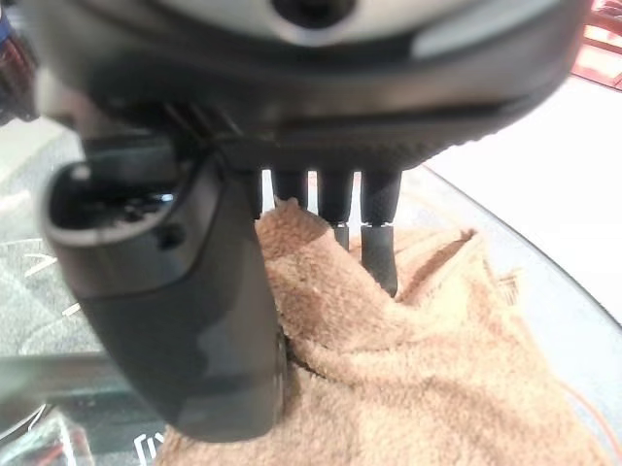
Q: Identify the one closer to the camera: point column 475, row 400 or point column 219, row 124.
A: point column 219, row 124
